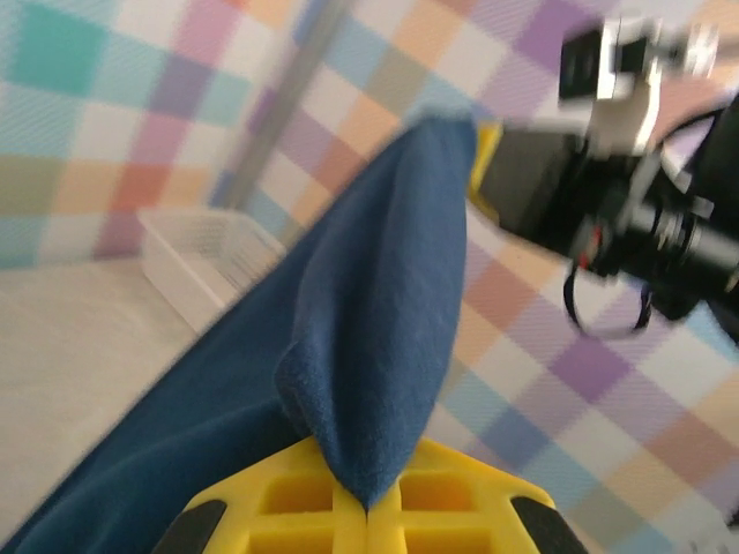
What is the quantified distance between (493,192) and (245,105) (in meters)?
0.65

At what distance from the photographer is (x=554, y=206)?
0.24 metres

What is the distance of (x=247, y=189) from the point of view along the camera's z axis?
894 mm

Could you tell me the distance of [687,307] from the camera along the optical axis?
27.9 centimetres

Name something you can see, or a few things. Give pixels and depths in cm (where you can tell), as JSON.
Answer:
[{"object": "white basket", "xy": [202, 260], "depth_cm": 87.3}, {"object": "cloth", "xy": [381, 312]}]

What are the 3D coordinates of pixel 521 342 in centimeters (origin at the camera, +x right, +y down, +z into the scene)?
(25.6, 10.3, 73.1)

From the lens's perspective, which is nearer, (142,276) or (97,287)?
(97,287)

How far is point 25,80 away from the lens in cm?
48.4

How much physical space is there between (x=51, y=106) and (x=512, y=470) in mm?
846

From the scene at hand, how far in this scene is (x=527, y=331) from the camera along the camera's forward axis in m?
0.72

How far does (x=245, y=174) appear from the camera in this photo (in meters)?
0.88

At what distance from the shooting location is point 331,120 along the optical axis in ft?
2.66

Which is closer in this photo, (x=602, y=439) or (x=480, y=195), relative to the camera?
(x=480, y=195)

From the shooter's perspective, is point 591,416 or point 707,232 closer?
point 707,232

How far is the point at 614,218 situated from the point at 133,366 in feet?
1.92

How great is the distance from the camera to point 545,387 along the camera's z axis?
724mm

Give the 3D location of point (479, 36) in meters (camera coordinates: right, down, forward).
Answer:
(0.178, -0.370, 0.687)
